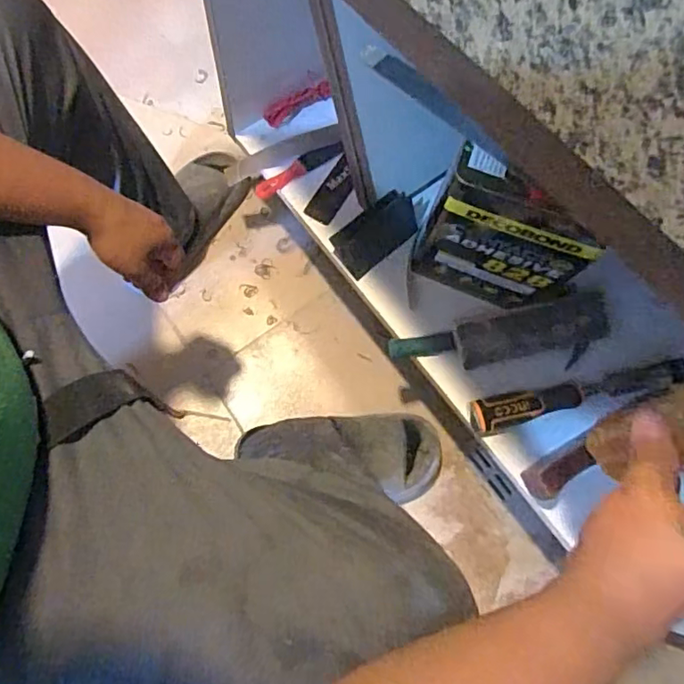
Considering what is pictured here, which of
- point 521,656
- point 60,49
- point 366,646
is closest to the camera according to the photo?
point 521,656

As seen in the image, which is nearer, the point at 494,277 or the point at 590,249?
the point at 590,249

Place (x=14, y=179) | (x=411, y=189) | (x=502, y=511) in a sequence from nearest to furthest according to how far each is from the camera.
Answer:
(x=14, y=179) → (x=411, y=189) → (x=502, y=511)

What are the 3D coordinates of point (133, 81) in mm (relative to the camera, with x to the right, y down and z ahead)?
(-426, -535, 1040)

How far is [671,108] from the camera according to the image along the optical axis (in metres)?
0.21

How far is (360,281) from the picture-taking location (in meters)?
0.76

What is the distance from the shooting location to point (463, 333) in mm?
729

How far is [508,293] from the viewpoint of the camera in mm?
734

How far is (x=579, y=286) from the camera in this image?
73.8 centimetres

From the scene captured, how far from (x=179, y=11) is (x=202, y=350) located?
0.81m

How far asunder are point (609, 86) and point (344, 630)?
0.31 metres

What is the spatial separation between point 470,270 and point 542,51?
465mm

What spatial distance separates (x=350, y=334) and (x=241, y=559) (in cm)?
57.9

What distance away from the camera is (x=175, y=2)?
1.14 metres

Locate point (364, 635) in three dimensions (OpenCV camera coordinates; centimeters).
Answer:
(0.9, 16.0, 35.9)

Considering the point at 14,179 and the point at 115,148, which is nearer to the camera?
the point at 14,179

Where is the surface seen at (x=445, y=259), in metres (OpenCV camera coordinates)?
(0.121, -0.109, 0.701)

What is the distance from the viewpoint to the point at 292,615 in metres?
0.36

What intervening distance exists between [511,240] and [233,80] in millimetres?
437

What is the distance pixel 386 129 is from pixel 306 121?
22.7cm

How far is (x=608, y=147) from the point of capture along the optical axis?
0.25m

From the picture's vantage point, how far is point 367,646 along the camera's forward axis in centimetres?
35.7
